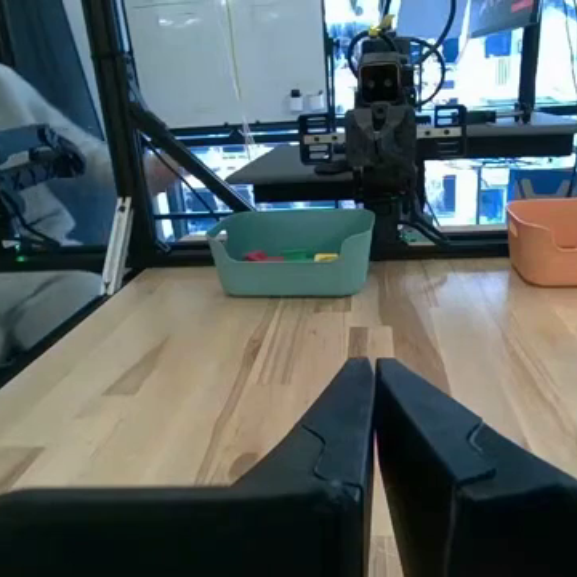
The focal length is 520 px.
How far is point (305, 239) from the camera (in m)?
0.725
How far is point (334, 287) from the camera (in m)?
0.626
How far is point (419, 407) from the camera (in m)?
0.081
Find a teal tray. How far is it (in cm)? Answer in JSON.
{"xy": [316, 231], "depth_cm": 72.0}
